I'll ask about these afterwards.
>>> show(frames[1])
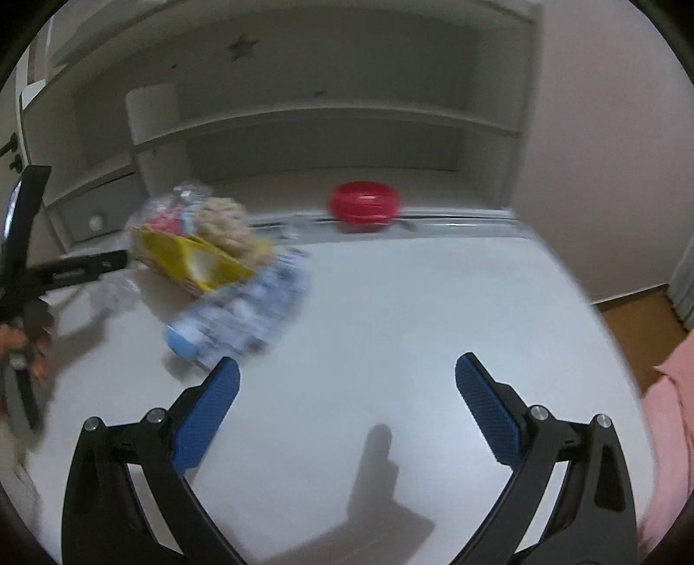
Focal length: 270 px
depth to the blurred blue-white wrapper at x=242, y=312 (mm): 172
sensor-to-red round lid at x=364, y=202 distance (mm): 280
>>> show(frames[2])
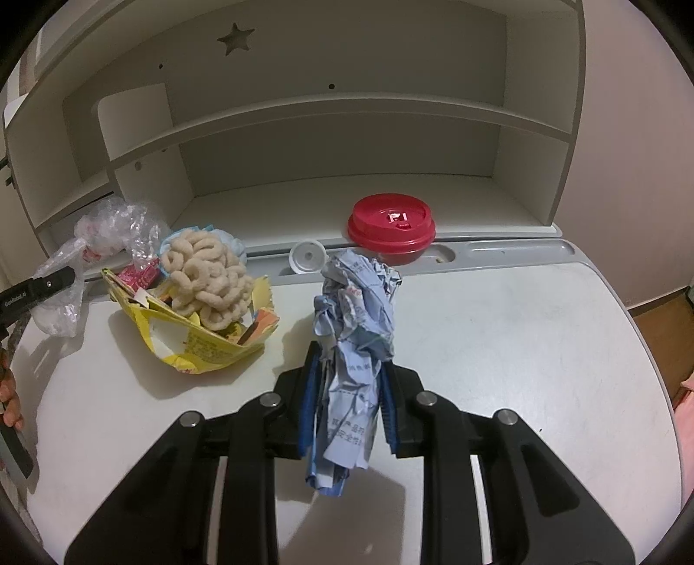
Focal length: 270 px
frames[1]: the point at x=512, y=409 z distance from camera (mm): 64
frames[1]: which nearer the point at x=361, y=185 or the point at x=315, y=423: point at x=315, y=423
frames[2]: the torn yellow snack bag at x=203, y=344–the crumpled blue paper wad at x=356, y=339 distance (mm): 84
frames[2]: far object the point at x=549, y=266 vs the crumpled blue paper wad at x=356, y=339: point at x=549, y=266
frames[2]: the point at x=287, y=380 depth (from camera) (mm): 90
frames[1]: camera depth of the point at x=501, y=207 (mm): 326
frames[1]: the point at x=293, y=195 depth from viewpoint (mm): 333
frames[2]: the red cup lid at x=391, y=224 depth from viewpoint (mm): 225
